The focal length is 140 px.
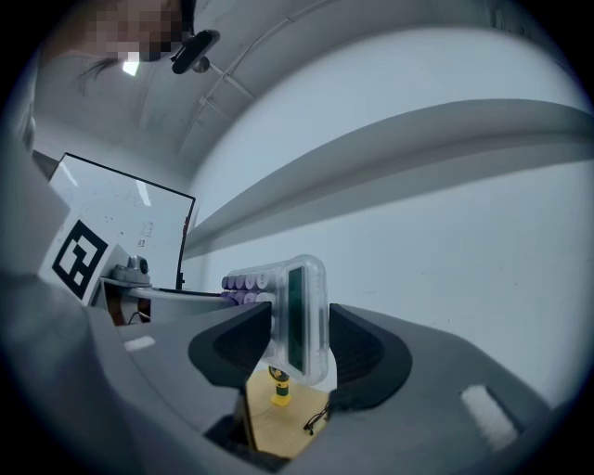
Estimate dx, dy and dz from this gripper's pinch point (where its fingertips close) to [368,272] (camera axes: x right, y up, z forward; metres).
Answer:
(0.194, -0.047, 0.242)

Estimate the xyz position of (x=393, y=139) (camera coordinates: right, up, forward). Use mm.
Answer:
(261, 266, 303)

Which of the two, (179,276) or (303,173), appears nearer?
(303,173)

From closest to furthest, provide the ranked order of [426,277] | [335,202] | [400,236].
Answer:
[426,277]
[400,236]
[335,202]

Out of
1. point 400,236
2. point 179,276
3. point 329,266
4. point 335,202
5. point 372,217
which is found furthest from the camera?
point 179,276

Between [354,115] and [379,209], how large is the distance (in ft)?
0.92

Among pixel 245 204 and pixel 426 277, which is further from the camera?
pixel 245 204

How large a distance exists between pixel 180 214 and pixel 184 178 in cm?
174.5

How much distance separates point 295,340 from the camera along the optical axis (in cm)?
9.2

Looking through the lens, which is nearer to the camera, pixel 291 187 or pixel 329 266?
pixel 329 266

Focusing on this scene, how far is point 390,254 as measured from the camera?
0.33 metres

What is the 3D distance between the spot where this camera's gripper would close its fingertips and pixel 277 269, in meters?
0.03

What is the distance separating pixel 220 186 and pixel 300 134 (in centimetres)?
57.8

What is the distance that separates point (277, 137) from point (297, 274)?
59.7 centimetres

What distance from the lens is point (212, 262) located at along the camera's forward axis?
898mm

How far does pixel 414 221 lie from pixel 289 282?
377 millimetres

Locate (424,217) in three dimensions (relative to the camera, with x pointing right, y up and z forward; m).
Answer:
(0.326, 0.046, 0.292)

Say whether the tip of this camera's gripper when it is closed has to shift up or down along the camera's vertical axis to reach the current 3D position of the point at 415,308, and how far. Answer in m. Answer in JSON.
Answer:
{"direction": "down", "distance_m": 0.123}

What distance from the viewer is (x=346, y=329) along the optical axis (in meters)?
0.08

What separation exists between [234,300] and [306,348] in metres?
0.09

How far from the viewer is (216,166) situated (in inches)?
38.63

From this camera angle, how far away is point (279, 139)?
492mm

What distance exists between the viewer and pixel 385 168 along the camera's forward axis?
0.38 m

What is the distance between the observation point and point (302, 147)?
39.4 centimetres

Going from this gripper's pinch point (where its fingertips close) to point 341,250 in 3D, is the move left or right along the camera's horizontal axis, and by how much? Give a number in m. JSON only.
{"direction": "right", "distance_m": 0.132}

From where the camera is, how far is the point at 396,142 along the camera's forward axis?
0.31 metres

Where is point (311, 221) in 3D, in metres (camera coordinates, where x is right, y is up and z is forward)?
(0.044, 0.050, 0.497)
